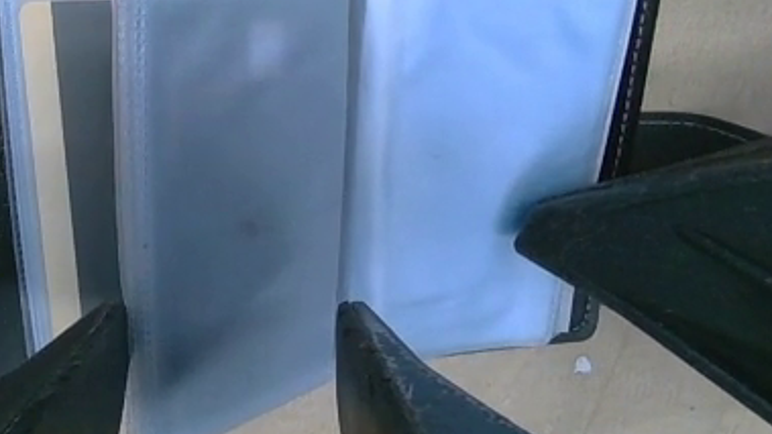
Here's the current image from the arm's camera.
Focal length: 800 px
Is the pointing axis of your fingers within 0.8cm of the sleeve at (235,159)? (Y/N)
N.
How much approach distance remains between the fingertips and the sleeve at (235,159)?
Still 2.4cm.
